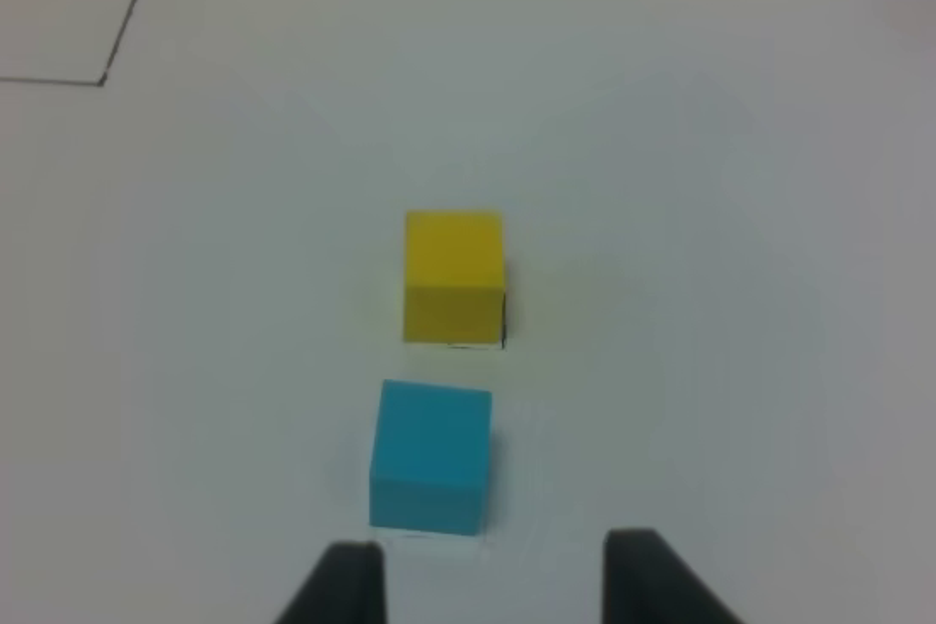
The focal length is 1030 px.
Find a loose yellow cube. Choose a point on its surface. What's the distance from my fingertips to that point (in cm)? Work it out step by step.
Where the fingertips would meet: at (472, 584), depth ≈ 12.0 cm
Loose yellow cube: at (451, 274), depth ≈ 41.4 cm
Ahead = object depth − fingertip depth = 41.4 − 12.0 = 29.4 cm
Right of the fingertips ≈ -0.2 cm
Down from the fingertips ≈ -5.1 cm
Straight-line distance = √(ahead² + right² + down²) = √(29.4² + (-0.2)² + (-5.1)²) = 29.8 cm
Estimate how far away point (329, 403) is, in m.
0.415
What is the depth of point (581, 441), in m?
0.414
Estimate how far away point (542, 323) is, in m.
0.450
